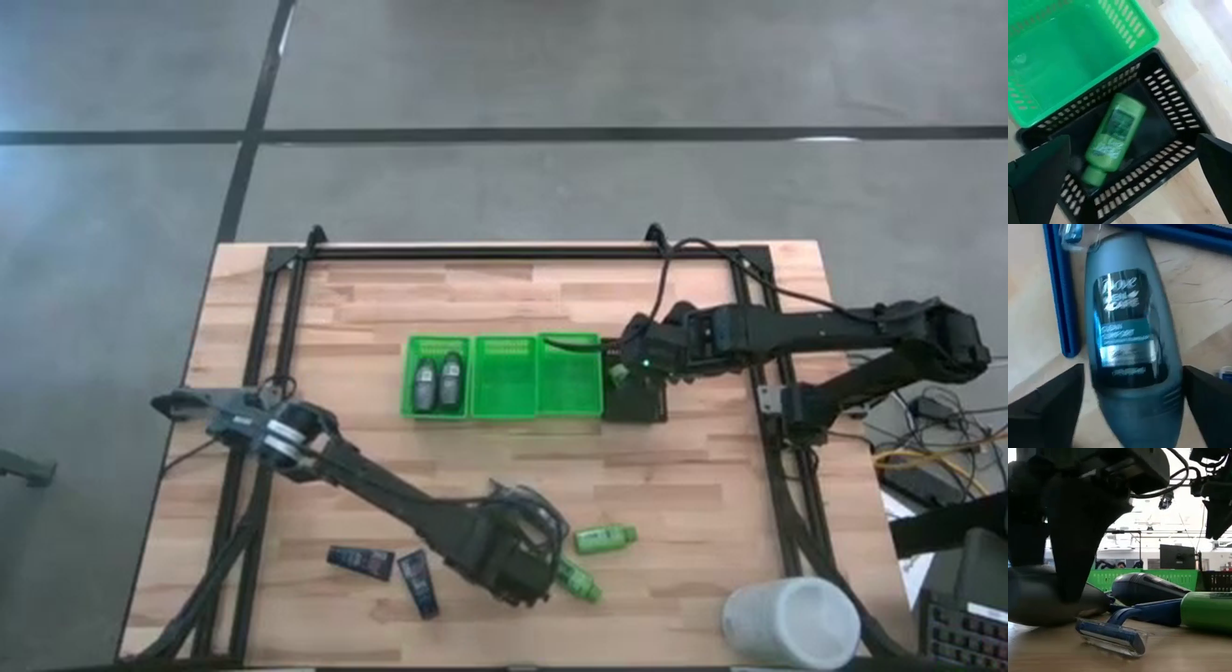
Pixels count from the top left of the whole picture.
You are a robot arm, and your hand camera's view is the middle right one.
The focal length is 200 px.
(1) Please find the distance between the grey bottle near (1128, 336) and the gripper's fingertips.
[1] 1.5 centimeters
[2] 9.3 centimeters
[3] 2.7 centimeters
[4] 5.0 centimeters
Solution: 3
